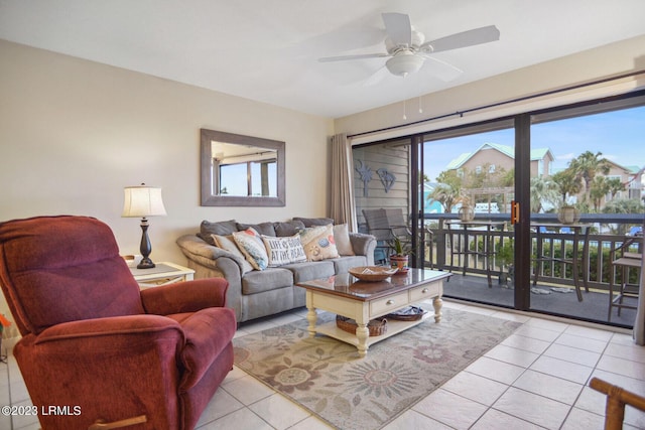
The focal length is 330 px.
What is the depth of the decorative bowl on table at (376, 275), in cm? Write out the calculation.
Edges: (348, 271), (397, 271)
Real size ≈ 40.0 cm
Size in the image = 397 - 348 = 49 px
Distance from the camera = focal length * real size / size in the image = 330 * 40.0 / 49 = 269.4 cm
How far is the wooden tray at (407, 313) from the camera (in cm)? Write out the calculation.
Edges: (384, 316), (422, 316)
Real size ≈ 34.2 cm
Size in the image = 422 - 384 = 38 px
Distance from the camera = focal length * real size / size in the image = 330 * 34.2 / 38 = 297.0 cm
